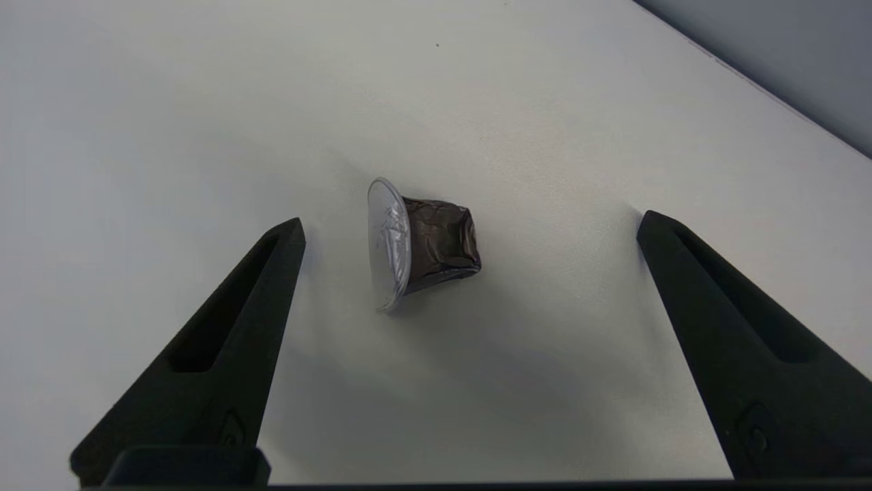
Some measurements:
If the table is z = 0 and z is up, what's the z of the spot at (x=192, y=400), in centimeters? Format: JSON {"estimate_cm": 6.2}
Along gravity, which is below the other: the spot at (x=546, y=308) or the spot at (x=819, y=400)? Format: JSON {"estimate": "spot at (x=546, y=308)"}
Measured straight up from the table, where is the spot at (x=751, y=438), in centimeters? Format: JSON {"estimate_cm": 4.8}
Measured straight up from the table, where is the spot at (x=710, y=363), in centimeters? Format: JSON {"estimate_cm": 3.7}
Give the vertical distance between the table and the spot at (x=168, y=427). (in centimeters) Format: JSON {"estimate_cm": 6.6}
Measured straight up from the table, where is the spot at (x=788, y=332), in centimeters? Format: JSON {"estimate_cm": 4.7}
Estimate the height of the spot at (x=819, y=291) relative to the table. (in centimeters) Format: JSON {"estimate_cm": 0.0}
